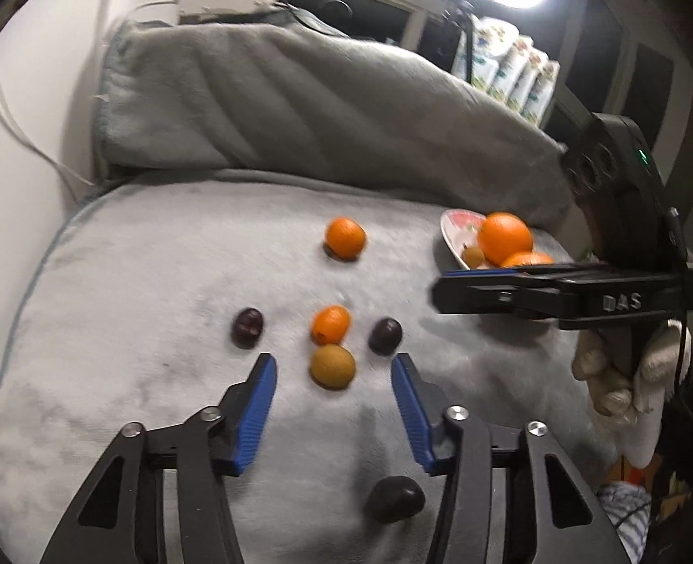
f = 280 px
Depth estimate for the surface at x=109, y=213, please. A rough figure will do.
Approx. 20 cm.
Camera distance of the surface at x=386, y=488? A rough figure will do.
Approx. 11 cm.
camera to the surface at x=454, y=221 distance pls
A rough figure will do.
Approx. 32 cm.
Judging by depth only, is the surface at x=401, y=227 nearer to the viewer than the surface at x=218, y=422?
No.
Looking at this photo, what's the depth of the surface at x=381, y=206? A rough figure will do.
Approx. 34 cm.
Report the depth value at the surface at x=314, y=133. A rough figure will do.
Approx. 28 cm.
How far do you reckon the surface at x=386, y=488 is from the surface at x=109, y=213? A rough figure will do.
Approx. 33 cm.
